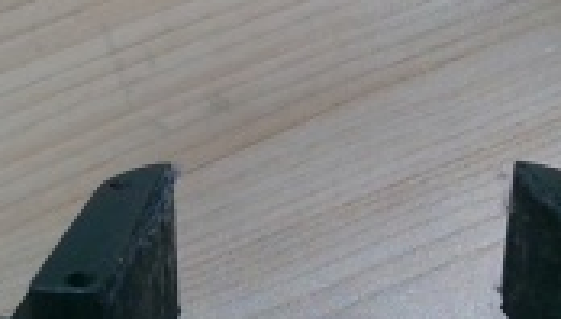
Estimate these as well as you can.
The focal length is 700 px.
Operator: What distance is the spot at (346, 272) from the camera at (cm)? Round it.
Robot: 15 centimeters from the camera.
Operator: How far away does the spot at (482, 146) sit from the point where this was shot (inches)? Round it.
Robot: 7 inches from the camera.
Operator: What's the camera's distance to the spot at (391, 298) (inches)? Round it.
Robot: That's 6 inches.
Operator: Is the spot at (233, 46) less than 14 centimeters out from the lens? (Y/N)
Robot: N
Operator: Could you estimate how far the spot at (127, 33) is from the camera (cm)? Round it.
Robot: Approximately 20 centimeters.
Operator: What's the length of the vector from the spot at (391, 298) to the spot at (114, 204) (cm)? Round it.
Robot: Around 8 centimeters.
